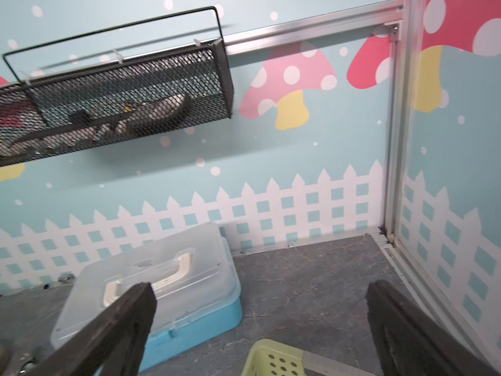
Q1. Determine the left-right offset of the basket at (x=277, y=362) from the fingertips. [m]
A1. 0.021 metres right

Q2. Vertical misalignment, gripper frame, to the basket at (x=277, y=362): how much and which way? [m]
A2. 0.247 metres down

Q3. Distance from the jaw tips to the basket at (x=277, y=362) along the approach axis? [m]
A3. approximately 0.097 metres

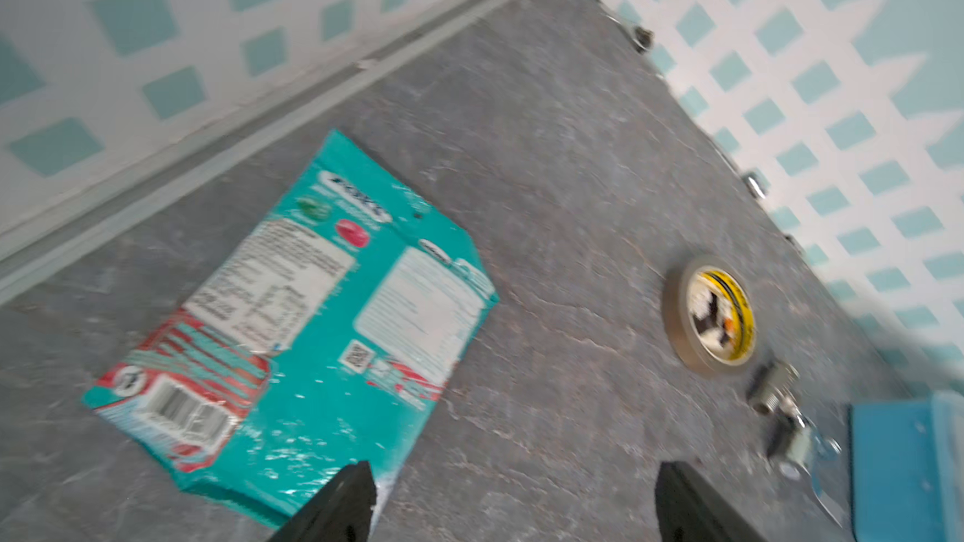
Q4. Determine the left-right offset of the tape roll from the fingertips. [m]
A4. 0.177 metres right

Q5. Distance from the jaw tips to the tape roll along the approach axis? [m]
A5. approximately 0.218 metres

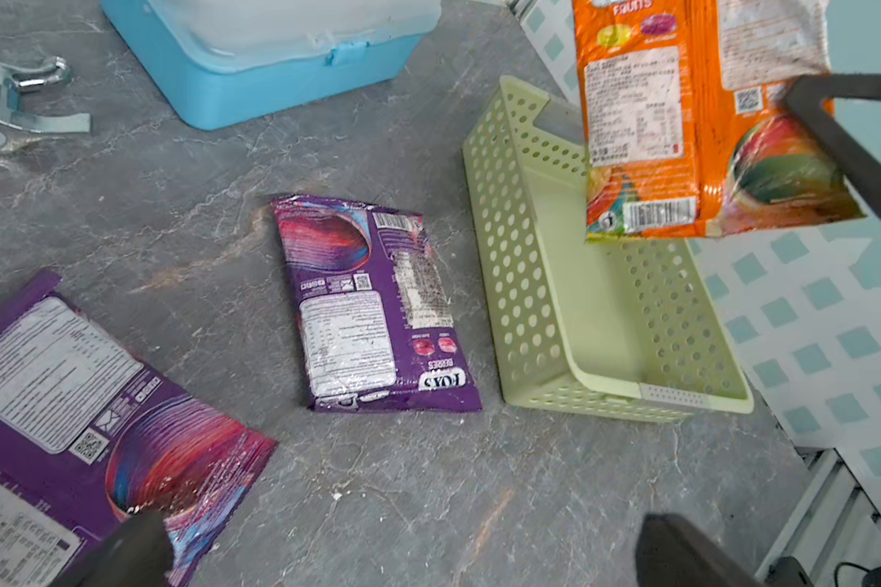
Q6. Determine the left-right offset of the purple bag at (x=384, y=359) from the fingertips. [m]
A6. 0.006 metres left

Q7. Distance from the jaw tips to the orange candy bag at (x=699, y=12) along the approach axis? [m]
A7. approximately 0.238 metres

